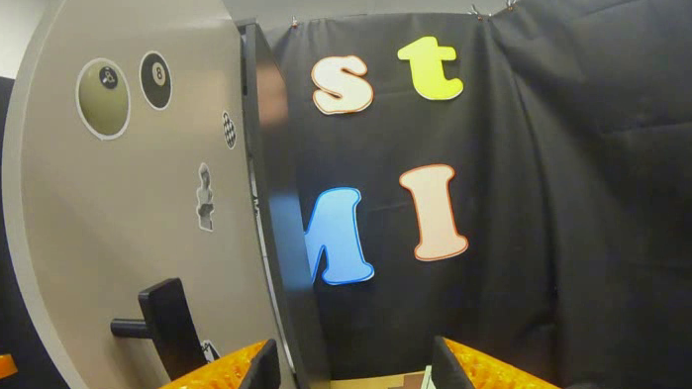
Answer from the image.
(1) What's the spatial distance between the spot at x=323, y=76 and the spot at x=458, y=153 in centimetres? A rough figure will do. Reply in plain English.
Solution: Measured in 3D, the distance from the spot at x=323, y=76 to the spot at x=458, y=153 is 49 centimetres.
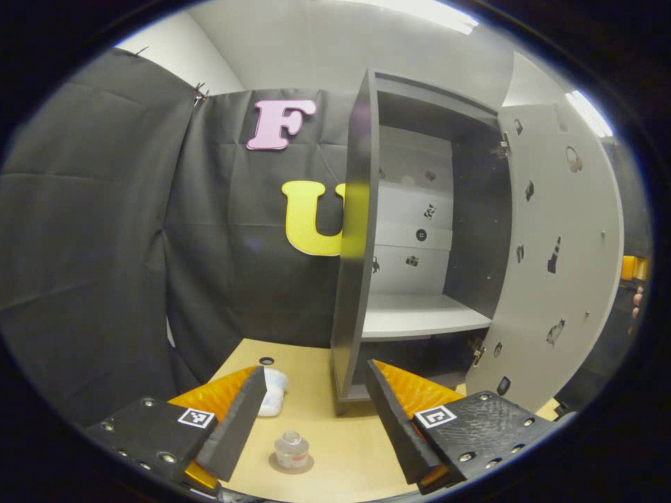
(2) What's the spatial distance between the spot at x=316, y=211 and the spot at x=492, y=326 in centimetres? A rough figure will do. Reply in plain English.
Solution: Measured in 3D, the distance from the spot at x=316, y=211 to the spot at x=492, y=326 is 74 centimetres.
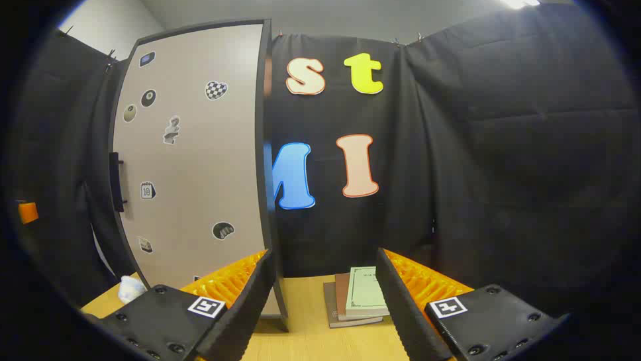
(3) What's the spatial distance between the spot at x=202, y=205 and the spot at x=230, y=160 in centimetres? A rough figure will do. Reply in plain English.
Solution: Measured in 3D, the distance from the spot at x=202, y=205 to the spot at x=230, y=160 is 13 centimetres.
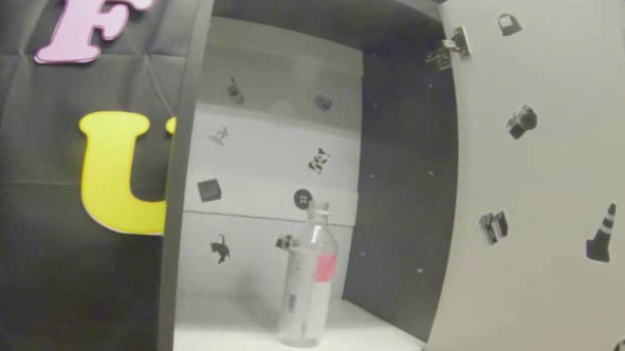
(4) What's the spatial distance between the spot at x=338, y=166 and the spot at x=282, y=36 in centimetres? A rough figure will do. Reply in plain English.
Solution: Measured in 3D, the distance from the spot at x=338, y=166 to the spot at x=282, y=36 is 35 centimetres.
